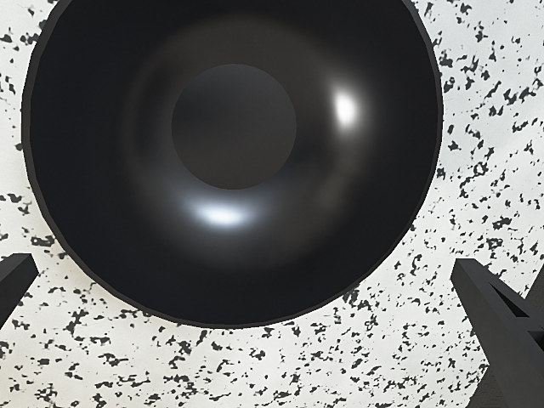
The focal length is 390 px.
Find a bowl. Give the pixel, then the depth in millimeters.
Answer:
(231, 148), 234 millimeters

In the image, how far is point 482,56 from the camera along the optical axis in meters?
0.254

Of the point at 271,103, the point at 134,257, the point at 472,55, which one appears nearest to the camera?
the point at 134,257

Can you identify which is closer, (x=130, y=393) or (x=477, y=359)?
(x=130, y=393)

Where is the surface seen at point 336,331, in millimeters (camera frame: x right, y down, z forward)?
(51, 102, 312)

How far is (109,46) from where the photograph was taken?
0.579 ft

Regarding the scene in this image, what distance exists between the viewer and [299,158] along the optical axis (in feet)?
0.803

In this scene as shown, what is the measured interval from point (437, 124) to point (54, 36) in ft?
0.546

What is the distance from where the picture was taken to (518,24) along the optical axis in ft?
0.825

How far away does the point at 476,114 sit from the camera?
0.269m

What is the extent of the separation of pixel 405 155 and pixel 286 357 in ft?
0.621

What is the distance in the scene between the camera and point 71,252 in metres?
0.169

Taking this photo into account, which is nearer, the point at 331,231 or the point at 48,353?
the point at 331,231

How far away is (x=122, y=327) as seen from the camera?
26.7 centimetres

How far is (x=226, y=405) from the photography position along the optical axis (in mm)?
314

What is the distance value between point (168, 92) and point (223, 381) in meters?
0.221

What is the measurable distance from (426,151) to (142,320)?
0.691ft

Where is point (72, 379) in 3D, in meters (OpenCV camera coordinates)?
(-0.140, 0.123, 0.272)
